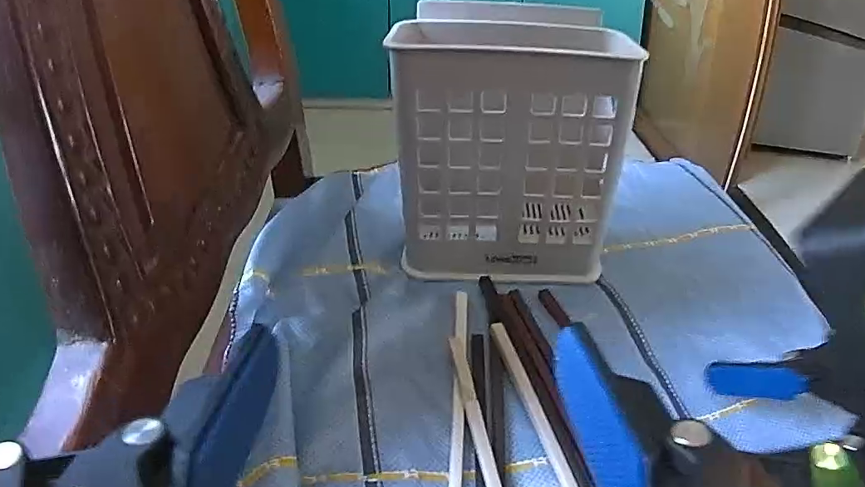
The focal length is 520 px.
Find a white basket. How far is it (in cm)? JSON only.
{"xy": [513, 116], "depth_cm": 28.9}
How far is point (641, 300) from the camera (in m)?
0.322
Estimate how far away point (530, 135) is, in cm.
29.7
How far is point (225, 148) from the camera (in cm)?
29.1
